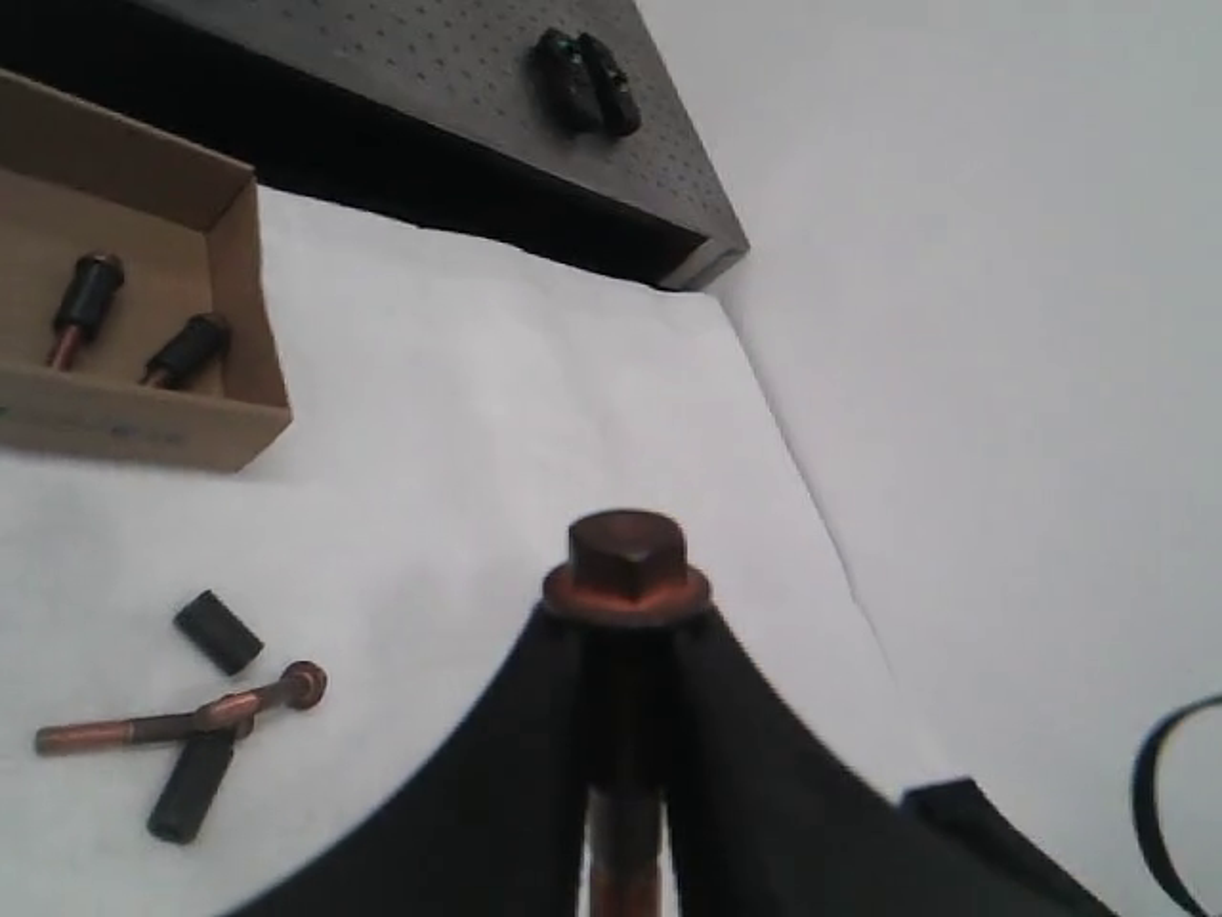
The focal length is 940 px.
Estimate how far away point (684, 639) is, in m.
0.102
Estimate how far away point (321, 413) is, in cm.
51.6
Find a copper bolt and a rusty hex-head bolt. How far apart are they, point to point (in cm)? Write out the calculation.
Copper bolt: at (298, 688), depth ≈ 40.9 cm
Rusty hex-head bolt: at (625, 577), depth ≈ 10.6 cm
Offset across the image ≈ 16.8 cm
Depth offset = 40.9 - 10.6 = 30.3 cm
Total distance = √(offset across the image² + depth offset²) = √(16.8² + 30.3²) = 34.6 cm
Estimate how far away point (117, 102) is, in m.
0.536
